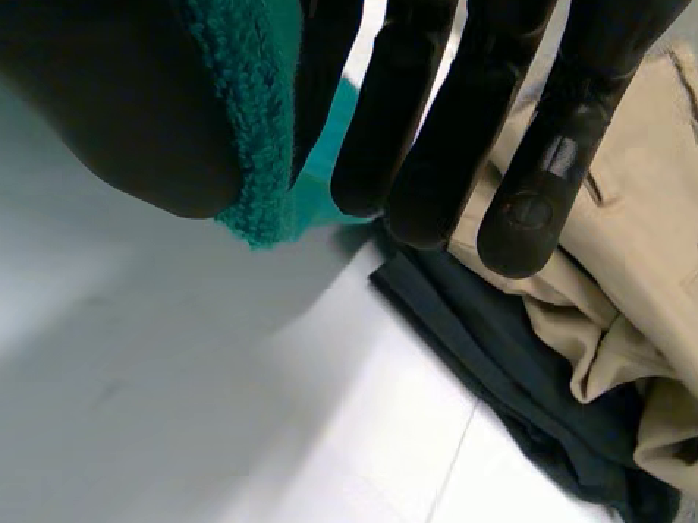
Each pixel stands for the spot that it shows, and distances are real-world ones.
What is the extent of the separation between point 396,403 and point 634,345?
0.11 m

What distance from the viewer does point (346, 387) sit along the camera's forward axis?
26.7 centimetres

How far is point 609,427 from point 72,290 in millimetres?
262

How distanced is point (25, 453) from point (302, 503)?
10.1 centimetres

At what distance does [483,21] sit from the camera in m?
0.12

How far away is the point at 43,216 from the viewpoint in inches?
8.60

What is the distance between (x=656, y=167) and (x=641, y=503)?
0.18 meters

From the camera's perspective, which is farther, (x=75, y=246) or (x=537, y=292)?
(x=537, y=292)

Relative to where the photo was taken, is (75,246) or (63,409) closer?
(63,409)

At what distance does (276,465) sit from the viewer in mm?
224

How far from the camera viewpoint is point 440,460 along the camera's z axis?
0.917 ft

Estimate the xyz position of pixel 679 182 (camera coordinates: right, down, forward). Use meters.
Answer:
(0.174, -0.042, 0.306)

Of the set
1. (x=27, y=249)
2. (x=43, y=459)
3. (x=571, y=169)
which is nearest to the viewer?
(x=571, y=169)

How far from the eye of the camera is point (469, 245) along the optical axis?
28.4 centimetres

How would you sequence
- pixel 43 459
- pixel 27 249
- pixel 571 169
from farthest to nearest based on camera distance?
1. pixel 27 249
2. pixel 43 459
3. pixel 571 169

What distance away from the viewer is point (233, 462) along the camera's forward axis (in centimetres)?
21.4

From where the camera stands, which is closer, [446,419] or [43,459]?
[43,459]

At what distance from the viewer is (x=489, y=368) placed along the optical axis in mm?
299

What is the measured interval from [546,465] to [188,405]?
0.20 metres

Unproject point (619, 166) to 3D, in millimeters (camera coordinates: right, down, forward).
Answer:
(127, -45, 273)

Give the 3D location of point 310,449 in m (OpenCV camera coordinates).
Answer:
(-0.016, 0.077, 0.238)

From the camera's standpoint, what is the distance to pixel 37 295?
0.659ft

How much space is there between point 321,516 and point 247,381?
0.198ft
